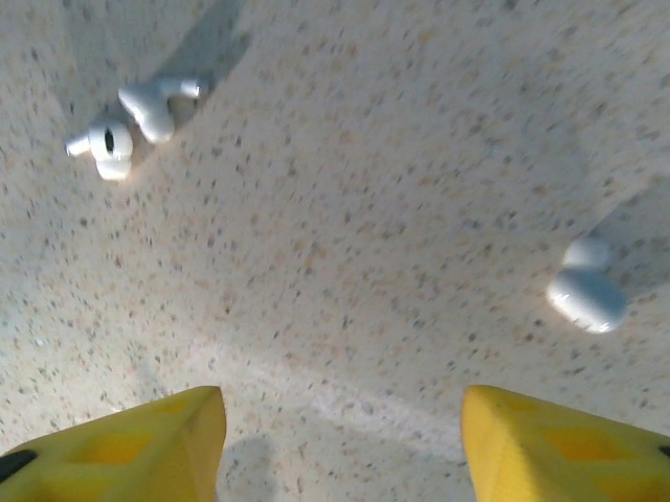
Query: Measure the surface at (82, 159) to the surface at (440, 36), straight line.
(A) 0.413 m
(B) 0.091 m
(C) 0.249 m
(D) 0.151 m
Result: D
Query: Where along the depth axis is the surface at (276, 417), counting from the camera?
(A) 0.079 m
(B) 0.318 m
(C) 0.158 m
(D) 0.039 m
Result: C
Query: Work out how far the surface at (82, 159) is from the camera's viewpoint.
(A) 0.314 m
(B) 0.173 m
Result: B
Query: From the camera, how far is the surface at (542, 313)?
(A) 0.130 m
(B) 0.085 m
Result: A
